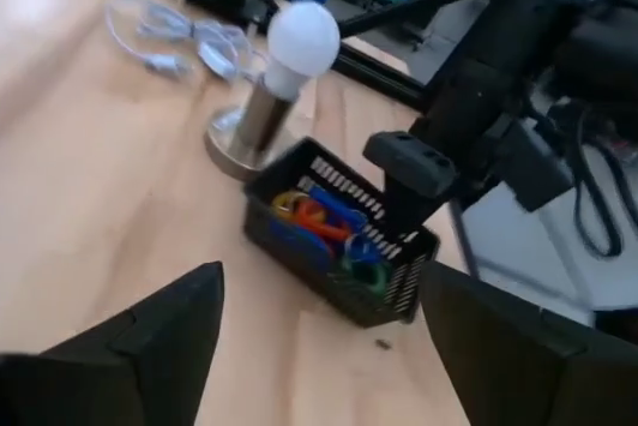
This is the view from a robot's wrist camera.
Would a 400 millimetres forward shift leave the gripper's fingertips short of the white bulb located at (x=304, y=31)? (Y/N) N
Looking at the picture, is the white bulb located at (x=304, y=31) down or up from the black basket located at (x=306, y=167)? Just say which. Up
